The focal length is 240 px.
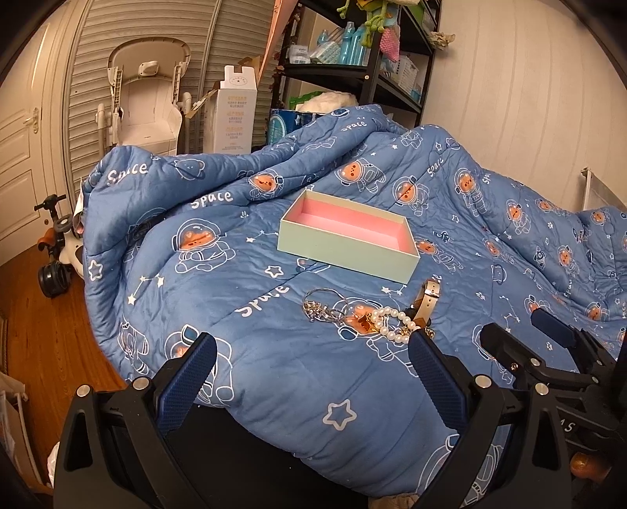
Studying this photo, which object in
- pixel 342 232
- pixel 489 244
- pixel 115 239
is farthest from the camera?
pixel 489 244

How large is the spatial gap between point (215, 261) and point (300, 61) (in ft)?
3.341

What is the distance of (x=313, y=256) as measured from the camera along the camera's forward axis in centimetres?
33.8

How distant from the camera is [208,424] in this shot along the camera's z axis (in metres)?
0.172

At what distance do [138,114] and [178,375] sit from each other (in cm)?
143.8

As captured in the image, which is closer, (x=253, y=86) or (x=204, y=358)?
(x=204, y=358)

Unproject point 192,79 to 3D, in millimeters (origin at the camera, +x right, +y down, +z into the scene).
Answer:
(-723, -1112, 989)

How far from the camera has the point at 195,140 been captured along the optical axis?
3.841 feet

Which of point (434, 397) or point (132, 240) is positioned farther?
point (132, 240)

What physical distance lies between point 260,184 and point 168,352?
340 millimetres

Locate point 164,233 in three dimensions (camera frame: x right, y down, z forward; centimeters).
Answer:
(-20.1, -4.0, 28.0)

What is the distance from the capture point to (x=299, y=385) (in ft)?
0.586

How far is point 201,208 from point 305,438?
33.4cm

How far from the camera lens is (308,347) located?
0.212 meters

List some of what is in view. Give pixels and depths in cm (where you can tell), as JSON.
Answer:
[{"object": "open pale green box", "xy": [345, 251], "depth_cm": 32.4}, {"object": "beige strap", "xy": [427, 302], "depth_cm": 24.8}, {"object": "silver ring chain", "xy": [323, 307]}, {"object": "pearl bracelet", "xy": [392, 323]}, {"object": "toy scooter", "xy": [59, 255]}, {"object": "baby chair", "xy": [147, 102], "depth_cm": 84.3}]

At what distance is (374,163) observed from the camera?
49.5 centimetres

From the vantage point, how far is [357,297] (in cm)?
29.0

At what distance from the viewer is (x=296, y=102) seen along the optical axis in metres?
1.466
